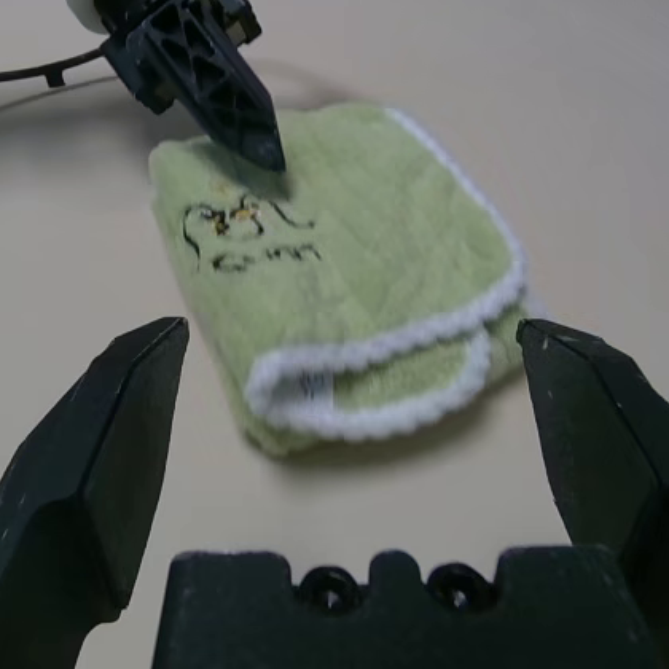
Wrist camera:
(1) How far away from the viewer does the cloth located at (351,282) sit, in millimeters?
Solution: approximately 257 mm
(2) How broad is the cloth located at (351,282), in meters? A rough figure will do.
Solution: approximately 0.14 m
